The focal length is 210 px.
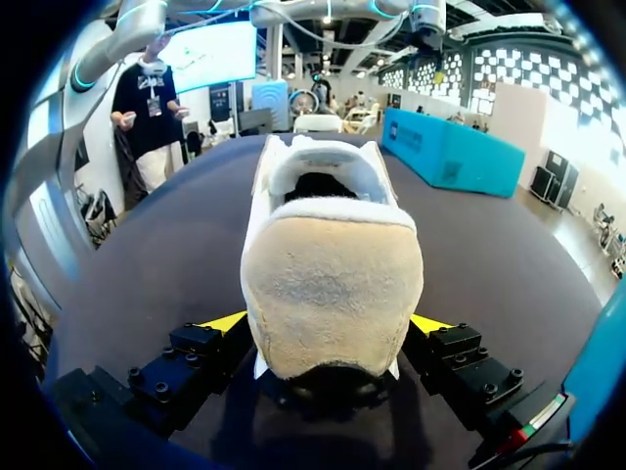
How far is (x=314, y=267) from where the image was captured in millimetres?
47

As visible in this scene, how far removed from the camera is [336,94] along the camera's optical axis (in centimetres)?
450.4

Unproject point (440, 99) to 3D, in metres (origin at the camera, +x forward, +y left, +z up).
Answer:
(4.396, -3.417, 4.247)

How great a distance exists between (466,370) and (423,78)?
7.006 meters

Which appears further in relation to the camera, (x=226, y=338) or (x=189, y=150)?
(x=189, y=150)

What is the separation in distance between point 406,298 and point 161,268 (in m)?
0.248

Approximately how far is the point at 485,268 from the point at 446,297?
0.085 meters

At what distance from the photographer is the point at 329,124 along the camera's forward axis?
165.6cm

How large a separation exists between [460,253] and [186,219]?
0.381 m

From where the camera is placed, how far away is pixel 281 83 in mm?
2371

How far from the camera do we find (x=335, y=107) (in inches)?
128.17

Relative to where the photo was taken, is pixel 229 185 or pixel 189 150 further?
pixel 189 150

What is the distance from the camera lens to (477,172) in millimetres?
345

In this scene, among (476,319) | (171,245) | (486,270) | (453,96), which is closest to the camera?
(476,319)

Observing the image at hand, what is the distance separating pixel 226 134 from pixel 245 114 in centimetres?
123.1

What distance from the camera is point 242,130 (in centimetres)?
225.6

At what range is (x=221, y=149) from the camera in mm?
621

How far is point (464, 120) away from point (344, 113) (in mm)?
3871

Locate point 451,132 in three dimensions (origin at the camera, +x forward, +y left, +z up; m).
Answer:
(0.295, -0.233, 0.202)

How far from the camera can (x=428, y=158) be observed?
365 mm

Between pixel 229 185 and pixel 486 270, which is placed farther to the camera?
pixel 229 185

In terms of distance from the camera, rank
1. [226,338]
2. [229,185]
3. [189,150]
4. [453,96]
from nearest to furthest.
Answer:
[226,338] → [229,185] → [189,150] → [453,96]

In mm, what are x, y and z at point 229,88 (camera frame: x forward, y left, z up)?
(3388, 2251, 3510)
